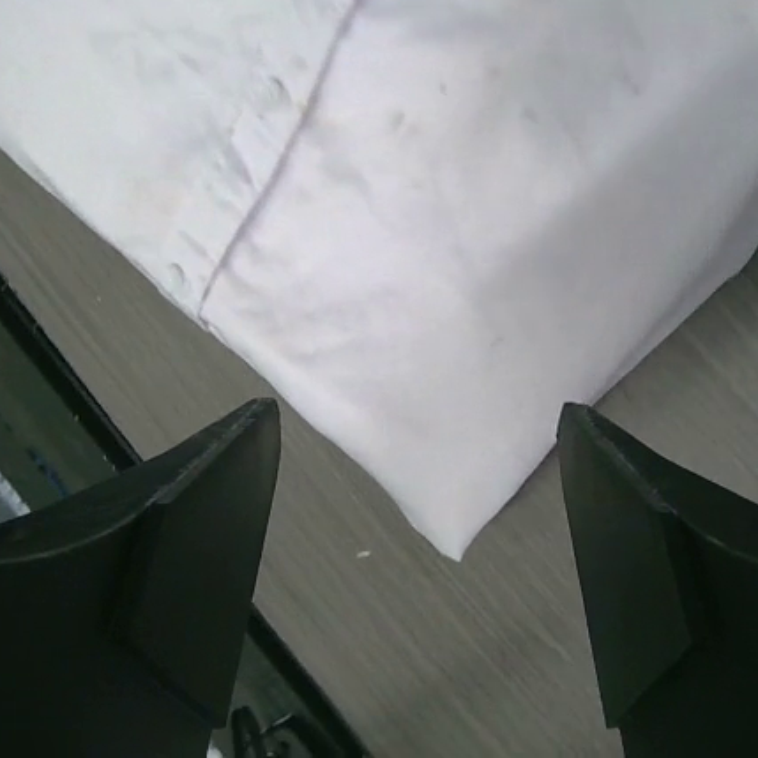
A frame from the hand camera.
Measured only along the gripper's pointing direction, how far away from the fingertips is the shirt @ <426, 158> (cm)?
9.8

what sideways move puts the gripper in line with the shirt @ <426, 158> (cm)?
0.2 right

